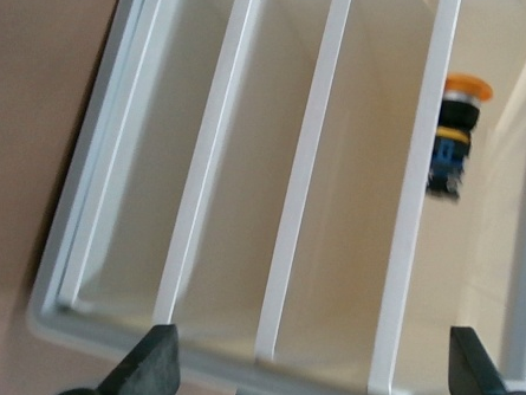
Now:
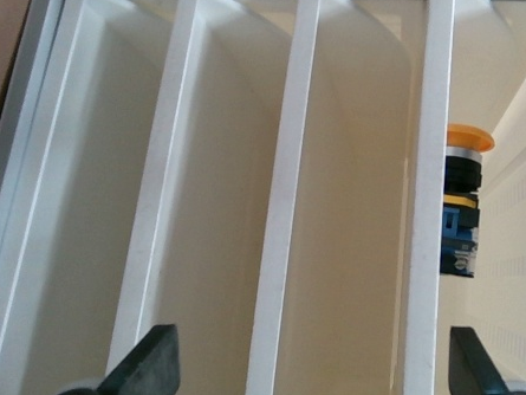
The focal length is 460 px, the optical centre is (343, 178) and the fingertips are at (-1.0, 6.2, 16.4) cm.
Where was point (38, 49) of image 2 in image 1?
out of view
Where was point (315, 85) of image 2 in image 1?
[347, 38]
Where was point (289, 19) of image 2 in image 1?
out of view
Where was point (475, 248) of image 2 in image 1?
[463, 175]
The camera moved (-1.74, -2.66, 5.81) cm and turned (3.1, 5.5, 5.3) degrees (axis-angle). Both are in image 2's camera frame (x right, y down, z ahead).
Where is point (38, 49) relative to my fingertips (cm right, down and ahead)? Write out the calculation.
In image 1: out of view, so can't triangulate
Depth ≈ 24.2 cm
Right of the camera ≈ -16.2 cm
Down from the camera ≈ -6.9 cm
From the fingertips = (right, down, depth) - fingertips = (-16.2, -6.9, 24.2) - (-1.0, 6.2, 16.4) = (-15.2, -13.1, 7.8) cm
Between the fingers? no
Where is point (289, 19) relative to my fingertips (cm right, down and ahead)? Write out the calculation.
In image 1: out of view, so can't triangulate
Depth ≈ 26.5 cm
Right of the camera = (x - centre x) * depth / focal length = (289 - 343) * 26.5 / 460 = -3.1 cm
Down from the camera = (y - centre y) * depth / focal length = (19 - 178) * 26.5 / 460 = -9.2 cm
From the fingertips = (right, down, depth) - fingertips = (-3.1, -9.2, 26.5) - (-1.0, 6.2, 16.4) = (-2.1, -15.4, 10.1) cm
Between the fingers? no
